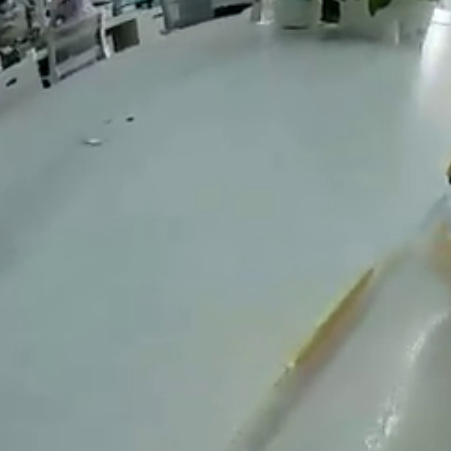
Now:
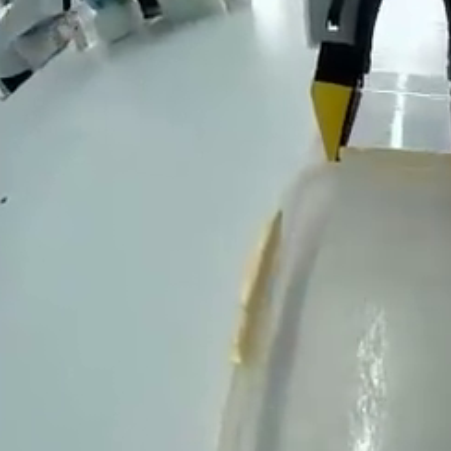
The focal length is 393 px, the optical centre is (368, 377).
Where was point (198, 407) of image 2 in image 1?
[242, 394]
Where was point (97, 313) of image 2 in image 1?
[177, 262]
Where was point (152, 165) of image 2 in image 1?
[282, 155]
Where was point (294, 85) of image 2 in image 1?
[433, 146]
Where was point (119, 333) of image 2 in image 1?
[191, 291]
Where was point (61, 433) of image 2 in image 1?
[92, 355]
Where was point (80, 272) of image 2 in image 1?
[176, 219]
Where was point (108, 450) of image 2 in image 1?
[131, 392]
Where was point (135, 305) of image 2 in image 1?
[219, 273]
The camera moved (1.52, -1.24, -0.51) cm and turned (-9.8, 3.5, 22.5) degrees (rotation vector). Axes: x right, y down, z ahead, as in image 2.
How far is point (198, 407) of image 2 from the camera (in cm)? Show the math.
In image 1: (242, 394)
Lens distortion: too large to triangulate
Estimated depth ≈ 18.3 cm
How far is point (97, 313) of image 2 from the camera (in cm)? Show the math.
In image 1: (177, 262)
Lens distortion: too large to triangulate
Estimated depth ≈ 20.7 cm
